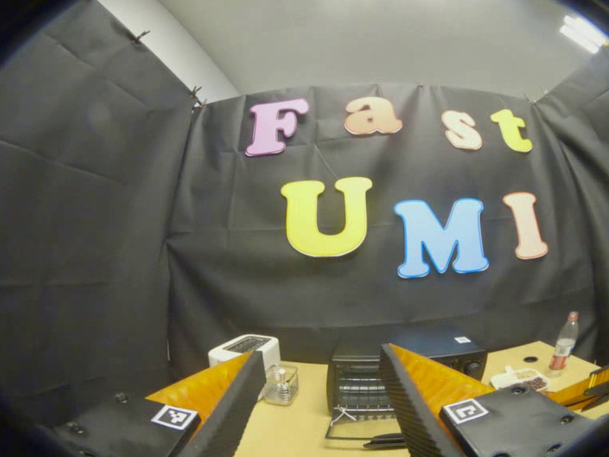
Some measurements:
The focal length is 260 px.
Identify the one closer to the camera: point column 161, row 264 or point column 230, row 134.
point column 161, row 264
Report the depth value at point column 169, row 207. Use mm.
1008
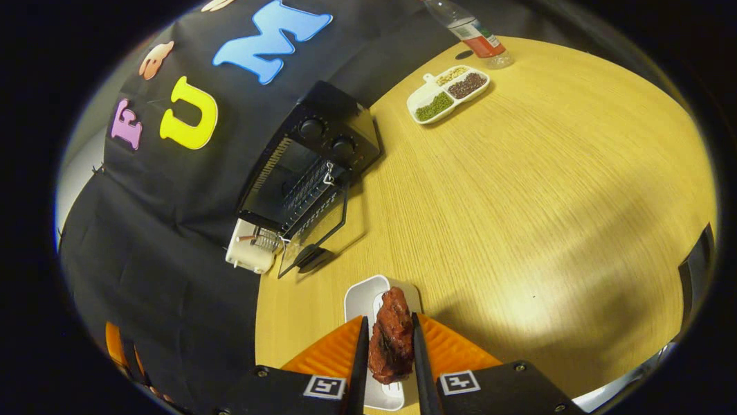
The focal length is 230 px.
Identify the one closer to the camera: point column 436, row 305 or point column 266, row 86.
point column 436, row 305
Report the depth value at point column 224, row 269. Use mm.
1061
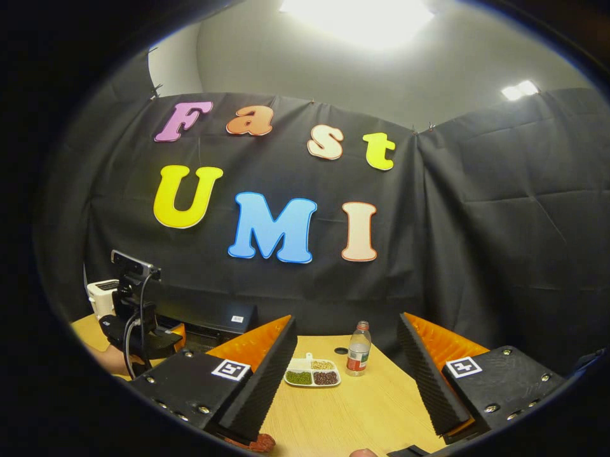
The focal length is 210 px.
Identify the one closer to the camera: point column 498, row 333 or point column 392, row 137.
point column 498, row 333
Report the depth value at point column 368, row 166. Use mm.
937
